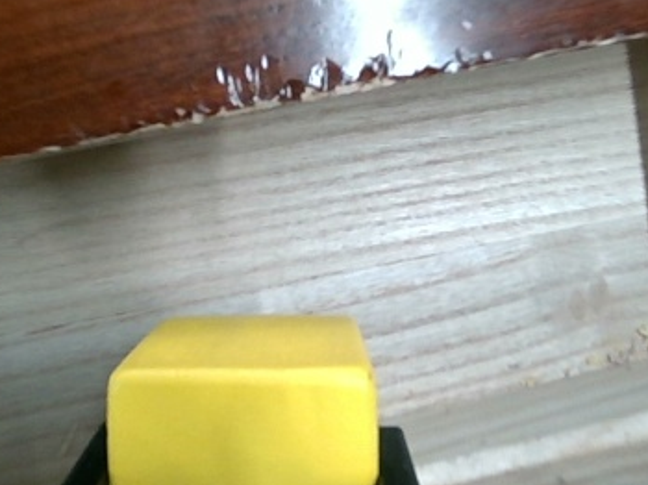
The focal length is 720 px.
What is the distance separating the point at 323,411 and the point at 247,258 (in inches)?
4.71

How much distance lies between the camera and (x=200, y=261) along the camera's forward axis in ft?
0.806

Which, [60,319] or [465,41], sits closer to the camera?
[465,41]

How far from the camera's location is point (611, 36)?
0.553ft

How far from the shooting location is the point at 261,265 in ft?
0.818

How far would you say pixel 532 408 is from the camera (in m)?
0.254

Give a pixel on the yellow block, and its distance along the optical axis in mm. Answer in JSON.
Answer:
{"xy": [245, 469], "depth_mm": 134}

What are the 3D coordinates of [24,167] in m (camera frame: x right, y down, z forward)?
(-0.099, -0.025, 0.233)

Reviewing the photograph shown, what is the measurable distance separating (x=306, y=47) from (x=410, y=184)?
0.347 feet

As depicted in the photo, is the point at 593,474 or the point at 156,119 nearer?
the point at 156,119

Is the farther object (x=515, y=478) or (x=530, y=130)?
(x=530, y=130)

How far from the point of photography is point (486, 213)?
0.855 feet

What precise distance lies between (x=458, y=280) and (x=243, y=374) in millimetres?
143

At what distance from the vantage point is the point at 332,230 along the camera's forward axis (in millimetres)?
252

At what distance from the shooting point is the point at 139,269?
0.797 feet

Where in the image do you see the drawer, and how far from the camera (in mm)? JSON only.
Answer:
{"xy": [263, 260], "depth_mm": 249}

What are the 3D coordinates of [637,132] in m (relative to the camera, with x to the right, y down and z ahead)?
(0.116, -0.041, 0.266)

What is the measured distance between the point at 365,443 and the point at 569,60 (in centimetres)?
18.0

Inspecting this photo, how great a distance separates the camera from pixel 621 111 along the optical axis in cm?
26.4
